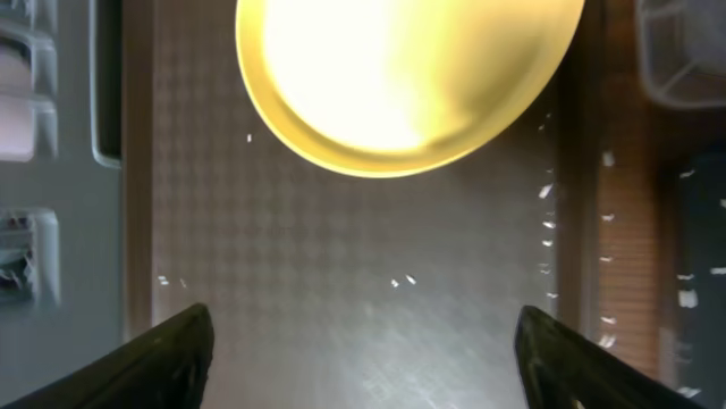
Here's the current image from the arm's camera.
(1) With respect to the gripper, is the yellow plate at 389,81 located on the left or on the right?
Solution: right
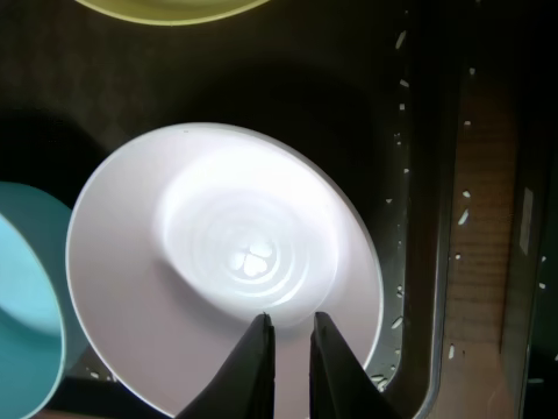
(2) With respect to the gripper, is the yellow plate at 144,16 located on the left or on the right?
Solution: left
